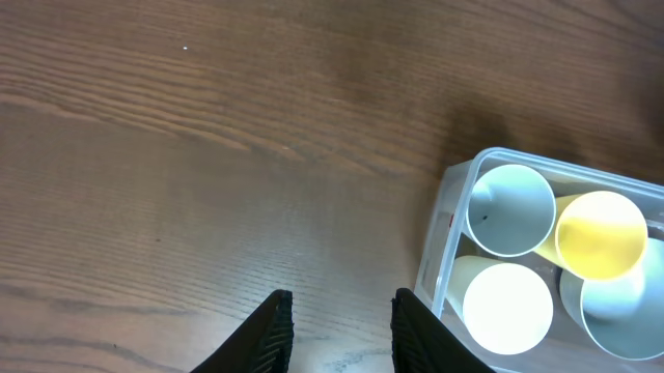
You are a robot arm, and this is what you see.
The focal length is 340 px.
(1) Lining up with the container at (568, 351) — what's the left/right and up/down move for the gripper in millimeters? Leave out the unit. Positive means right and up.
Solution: 264, -261
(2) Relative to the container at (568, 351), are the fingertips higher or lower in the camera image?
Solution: higher
